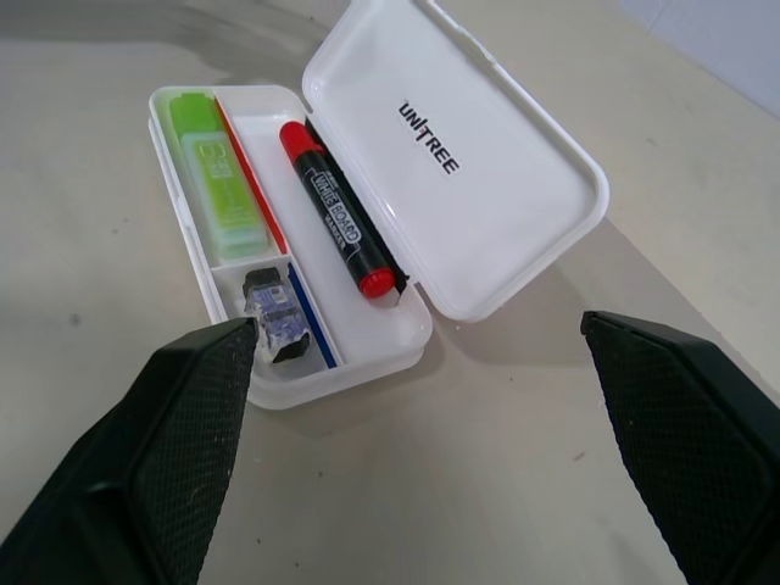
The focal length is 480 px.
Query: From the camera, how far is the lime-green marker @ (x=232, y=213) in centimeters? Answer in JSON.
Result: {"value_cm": 22.1}
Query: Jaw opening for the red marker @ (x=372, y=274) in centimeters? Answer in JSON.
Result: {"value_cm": 1.6}
